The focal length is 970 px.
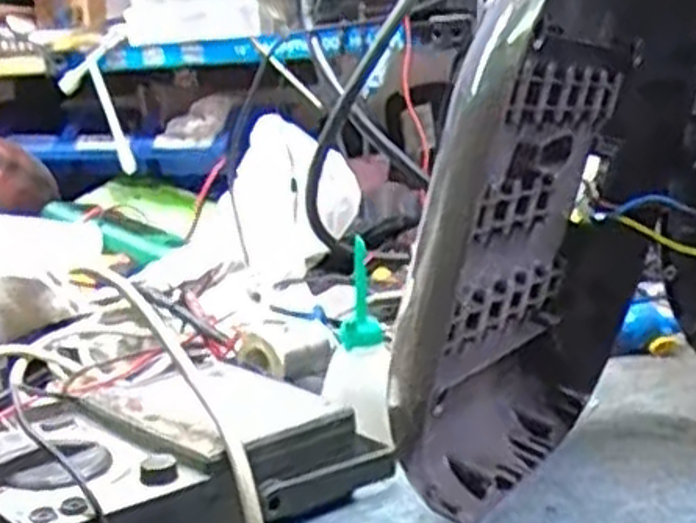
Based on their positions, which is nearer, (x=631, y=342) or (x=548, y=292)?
(x=548, y=292)

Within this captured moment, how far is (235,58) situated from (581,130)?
0.560 meters

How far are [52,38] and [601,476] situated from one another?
0.874m

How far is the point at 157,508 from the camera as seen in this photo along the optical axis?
39.9 centimetres

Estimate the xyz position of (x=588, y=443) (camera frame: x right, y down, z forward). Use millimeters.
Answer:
(134, 101, 545)

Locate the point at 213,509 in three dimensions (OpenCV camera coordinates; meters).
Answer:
(-0.058, 0.106, 0.419)

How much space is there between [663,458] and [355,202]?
490mm

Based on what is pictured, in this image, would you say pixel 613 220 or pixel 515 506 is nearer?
pixel 515 506

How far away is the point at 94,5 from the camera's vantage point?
116.9 cm

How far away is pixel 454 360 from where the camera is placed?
1.493 feet

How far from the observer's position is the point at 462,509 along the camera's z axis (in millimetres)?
445

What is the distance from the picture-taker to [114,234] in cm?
105.2

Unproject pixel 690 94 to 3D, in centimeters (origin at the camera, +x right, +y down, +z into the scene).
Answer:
(19.2, -9.4, 54.4)

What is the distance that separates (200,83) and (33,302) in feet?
1.993

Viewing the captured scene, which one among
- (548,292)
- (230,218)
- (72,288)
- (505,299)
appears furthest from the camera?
(230,218)

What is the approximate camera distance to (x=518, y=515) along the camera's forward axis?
0.452 m

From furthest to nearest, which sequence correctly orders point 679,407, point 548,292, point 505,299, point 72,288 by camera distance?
point 72,288 → point 679,407 → point 548,292 → point 505,299

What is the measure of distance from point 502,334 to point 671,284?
15.3 centimetres

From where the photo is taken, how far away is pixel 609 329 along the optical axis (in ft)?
1.902

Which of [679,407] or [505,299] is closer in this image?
[505,299]

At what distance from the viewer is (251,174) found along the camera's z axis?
0.928 meters

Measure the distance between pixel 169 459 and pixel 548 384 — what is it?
0.245m

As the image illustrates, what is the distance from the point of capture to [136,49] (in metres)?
1.041
